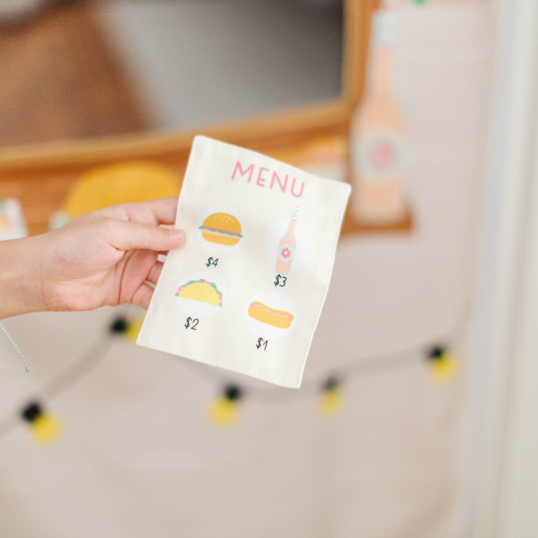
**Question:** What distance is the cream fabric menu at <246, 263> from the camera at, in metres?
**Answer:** 0.582 metres

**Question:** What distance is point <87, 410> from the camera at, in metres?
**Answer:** 0.792 metres

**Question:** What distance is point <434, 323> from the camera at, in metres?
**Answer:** 0.843 metres

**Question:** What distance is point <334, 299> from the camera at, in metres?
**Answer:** 0.826 metres

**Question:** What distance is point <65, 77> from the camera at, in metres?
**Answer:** 0.643 metres

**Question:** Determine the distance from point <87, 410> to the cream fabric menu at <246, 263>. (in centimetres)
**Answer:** 32.4 centimetres

